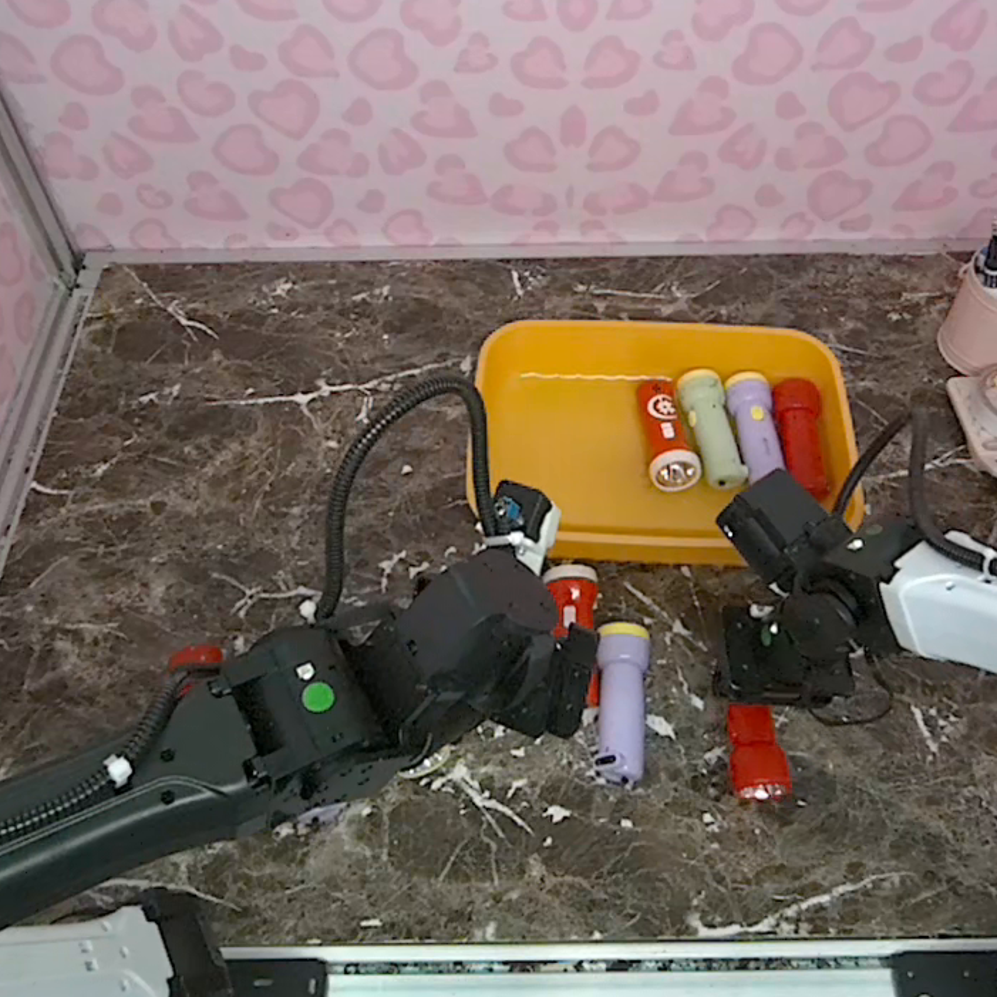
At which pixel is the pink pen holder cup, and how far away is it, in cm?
(986, 333), 105.3 cm
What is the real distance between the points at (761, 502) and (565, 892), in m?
0.341
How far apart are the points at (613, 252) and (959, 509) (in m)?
0.472
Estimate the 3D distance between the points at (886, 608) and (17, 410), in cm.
93.2
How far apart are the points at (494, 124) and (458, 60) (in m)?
0.087
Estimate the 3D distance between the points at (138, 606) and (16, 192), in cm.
48.7
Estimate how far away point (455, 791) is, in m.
0.850
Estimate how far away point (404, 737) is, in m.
0.541
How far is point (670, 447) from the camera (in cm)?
101.2
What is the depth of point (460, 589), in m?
0.539
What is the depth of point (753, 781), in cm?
82.9
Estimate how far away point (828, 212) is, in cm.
124.5
